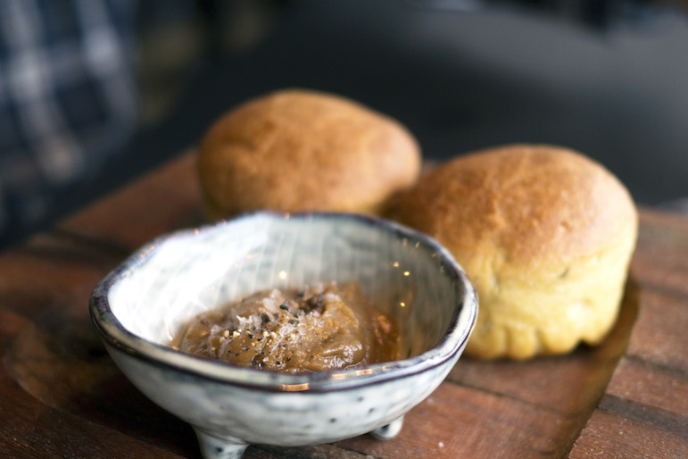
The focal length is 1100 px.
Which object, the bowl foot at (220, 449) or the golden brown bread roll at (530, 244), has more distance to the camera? Of the bowl foot at (220, 449) and the golden brown bread roll at (530, 244), the one sitting further away is the golden brown bread roll.
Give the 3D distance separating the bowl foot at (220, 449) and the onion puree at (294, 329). The bowl foot at (220, 449) and the onion puree at (294, 329) sit about 3.4 centimeters from each other.
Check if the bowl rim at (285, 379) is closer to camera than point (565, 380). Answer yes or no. Yes
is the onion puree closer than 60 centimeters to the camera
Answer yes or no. Yes
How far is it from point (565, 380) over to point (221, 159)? Point (221, 159) lies at a distance from point (565, 380) of about 13.0 centimeters.
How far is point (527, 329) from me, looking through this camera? Seen from the camera, point (527, 329) lies at a depth of 31.3 centimeters.
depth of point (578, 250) Point (578, 250) is at a depth of 30.6 centimeters.
